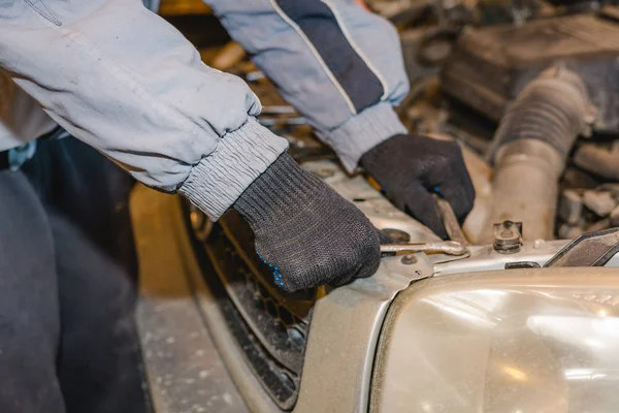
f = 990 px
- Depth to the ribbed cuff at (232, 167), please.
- 37.1 in
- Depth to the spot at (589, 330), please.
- 33.8 in
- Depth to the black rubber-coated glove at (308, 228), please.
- 37.8 in
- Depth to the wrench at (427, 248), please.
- 38.4 in
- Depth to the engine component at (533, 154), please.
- 51.6 in
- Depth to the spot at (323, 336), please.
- 38.8 in
